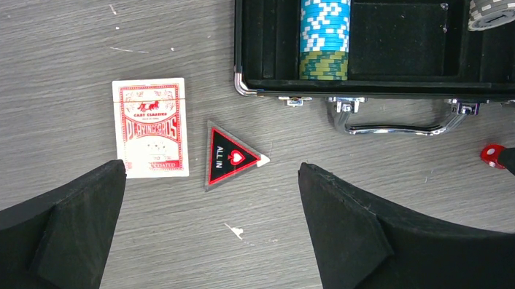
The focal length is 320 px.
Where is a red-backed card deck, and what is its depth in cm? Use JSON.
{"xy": [150, 127], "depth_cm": 28.8}
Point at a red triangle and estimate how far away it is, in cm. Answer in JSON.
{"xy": [230, 156], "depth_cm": 30.0}
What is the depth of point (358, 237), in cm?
8.8
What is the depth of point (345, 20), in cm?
25.2
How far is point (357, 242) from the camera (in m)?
0.089
